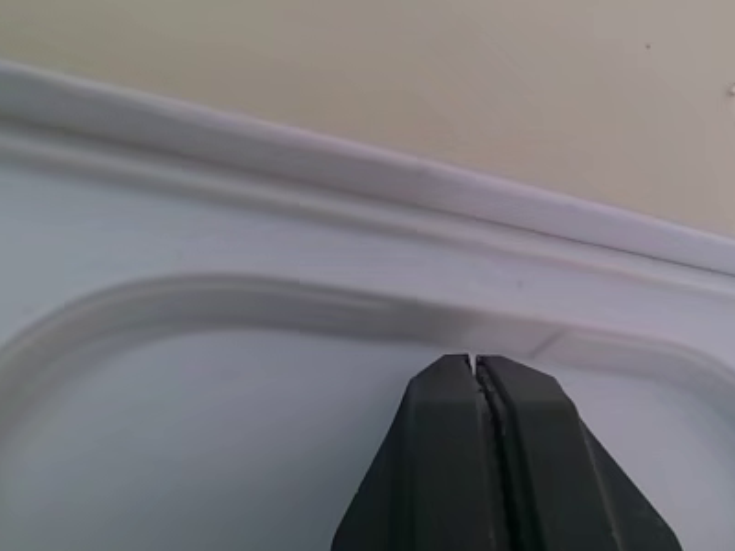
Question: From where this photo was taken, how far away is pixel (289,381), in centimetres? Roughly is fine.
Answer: About 10 cm from the camera.

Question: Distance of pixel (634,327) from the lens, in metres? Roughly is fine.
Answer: About 0.12 m.

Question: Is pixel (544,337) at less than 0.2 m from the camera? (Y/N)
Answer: Y.

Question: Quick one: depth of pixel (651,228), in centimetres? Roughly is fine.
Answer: It's about 12 cm away.

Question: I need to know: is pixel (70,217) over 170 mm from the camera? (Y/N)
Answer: N.

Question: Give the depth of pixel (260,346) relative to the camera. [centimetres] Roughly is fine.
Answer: Roughly 10 cm from the viewpoint.

